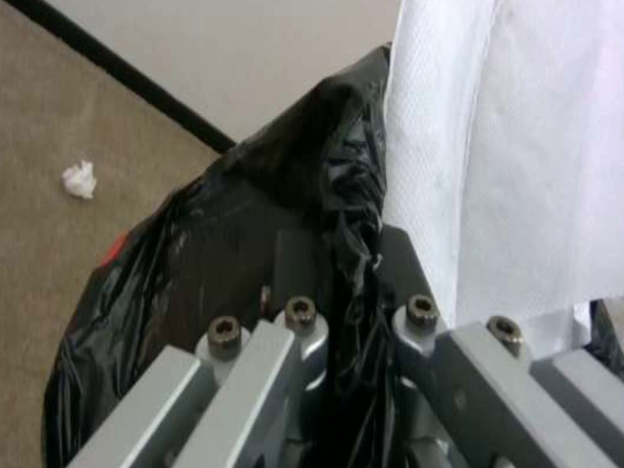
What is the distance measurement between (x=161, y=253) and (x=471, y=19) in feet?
0.429

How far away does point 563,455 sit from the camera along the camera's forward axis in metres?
0.057

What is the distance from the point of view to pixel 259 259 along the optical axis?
116mm

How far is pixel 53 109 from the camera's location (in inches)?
30.30

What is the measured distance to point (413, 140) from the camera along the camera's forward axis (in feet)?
0.410

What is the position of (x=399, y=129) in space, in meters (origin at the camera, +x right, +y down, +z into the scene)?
(0.028, -0.026, 0.124)

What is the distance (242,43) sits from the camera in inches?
39.10

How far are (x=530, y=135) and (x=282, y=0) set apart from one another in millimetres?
909

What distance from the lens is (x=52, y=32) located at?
88.2 centimetres

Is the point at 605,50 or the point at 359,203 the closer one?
the point at 359,203

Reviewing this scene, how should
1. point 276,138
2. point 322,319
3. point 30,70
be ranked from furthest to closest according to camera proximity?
point 30,70 > point 276,138 > point 322,319

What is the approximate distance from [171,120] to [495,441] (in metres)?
1.038

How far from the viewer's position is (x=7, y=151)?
2.161 feet

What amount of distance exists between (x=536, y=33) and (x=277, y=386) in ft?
0.548

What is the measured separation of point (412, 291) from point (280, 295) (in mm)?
33

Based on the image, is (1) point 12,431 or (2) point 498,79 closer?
(2) point 498,79

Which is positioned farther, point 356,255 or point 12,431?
point 12,431

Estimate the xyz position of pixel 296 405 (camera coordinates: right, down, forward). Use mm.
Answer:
(-4, 29, 85)

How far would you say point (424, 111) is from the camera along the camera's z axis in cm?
12.6

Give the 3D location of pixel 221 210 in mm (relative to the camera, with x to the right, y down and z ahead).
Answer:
(-30, -6, 124)

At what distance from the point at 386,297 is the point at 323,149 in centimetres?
4.0

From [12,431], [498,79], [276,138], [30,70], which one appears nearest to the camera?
[276,138]

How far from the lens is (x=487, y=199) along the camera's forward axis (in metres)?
0.170
